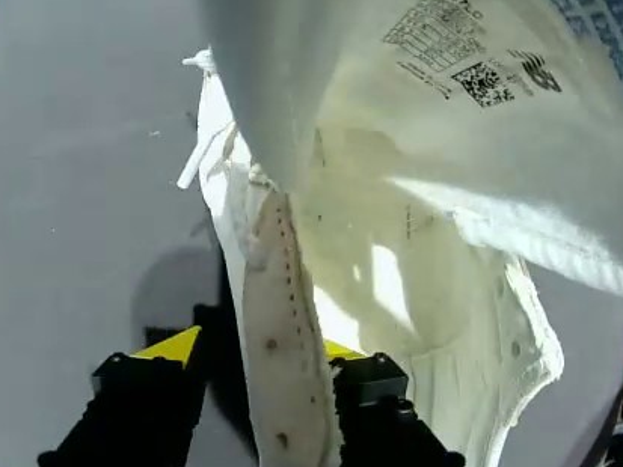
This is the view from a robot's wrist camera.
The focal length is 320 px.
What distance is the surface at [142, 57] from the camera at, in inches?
6 inches

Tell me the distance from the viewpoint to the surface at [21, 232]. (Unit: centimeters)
13 centimeters

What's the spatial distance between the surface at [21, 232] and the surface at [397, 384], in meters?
0.20 meters

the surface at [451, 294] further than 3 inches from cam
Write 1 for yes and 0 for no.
1

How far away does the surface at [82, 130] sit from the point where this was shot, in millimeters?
143 millimeters

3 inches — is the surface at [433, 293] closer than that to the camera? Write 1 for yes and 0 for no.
0

